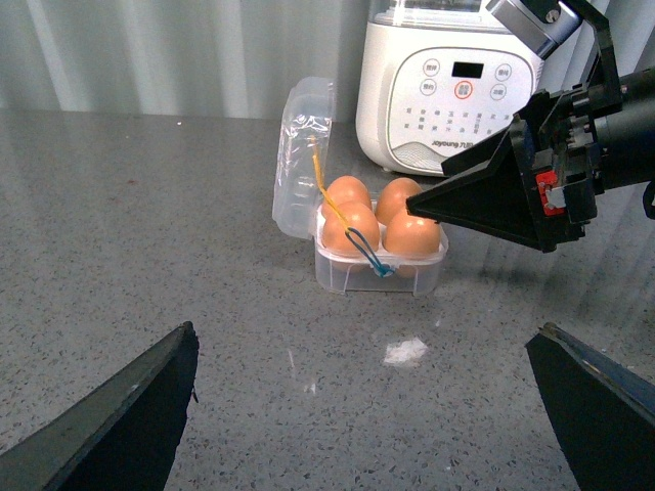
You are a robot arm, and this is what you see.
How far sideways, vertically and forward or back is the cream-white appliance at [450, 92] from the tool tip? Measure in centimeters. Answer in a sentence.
Relative to the gripper's fingertips, the cream-white appliance at [450, 92] is positioned 12.2 centimetres right, 0.1 centimetres up and 37.6 centimetres forward.
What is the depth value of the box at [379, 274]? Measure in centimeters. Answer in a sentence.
From the viewpoint of this photo, the box at [379, 274] is 29.9 centimetres away.
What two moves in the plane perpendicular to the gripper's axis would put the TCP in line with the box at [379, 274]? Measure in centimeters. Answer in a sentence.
To center the box at [379, 274] on the tool axis, the gripper moves 2.9 centimetres right and 9.4 centimetres down.
